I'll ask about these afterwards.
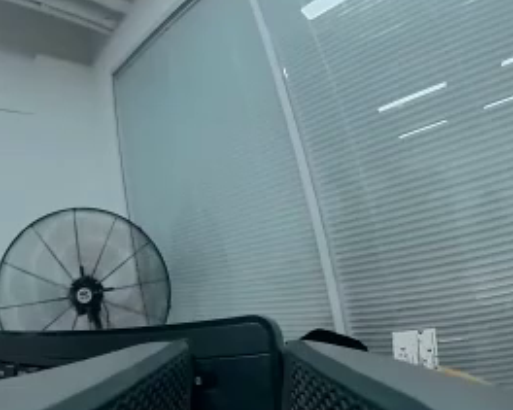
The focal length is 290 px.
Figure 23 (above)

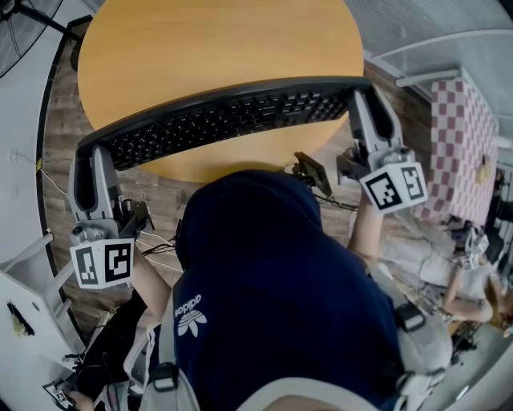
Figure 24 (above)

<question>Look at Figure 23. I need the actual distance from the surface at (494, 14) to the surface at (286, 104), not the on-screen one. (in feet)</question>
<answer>2.2</answer>
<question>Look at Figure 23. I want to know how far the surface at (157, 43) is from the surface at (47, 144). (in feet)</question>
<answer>2.9</answer>
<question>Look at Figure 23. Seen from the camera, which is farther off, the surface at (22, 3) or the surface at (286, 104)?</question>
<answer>surface at (22, 3)</answer>
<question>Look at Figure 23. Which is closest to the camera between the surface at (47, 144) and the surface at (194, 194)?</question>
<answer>surface at (194, 194)</answer>
